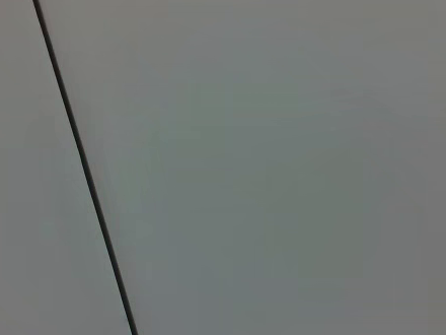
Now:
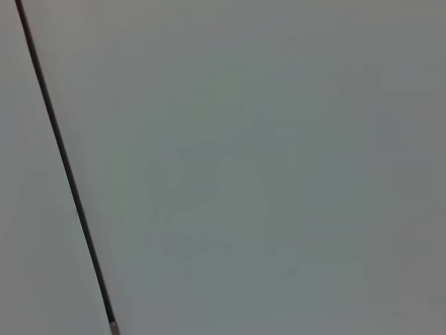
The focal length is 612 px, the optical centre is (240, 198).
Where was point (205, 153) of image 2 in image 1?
[246, 260]
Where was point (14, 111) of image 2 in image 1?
[69, 227]
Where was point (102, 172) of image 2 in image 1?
[150, 281]
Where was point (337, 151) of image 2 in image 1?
[373, 254]
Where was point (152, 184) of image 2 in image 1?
[197, 291]
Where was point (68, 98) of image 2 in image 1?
[118, 213]
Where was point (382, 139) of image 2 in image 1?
[417, 241]
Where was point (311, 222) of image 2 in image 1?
[353, 324]
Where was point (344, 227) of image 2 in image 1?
[385, 329]
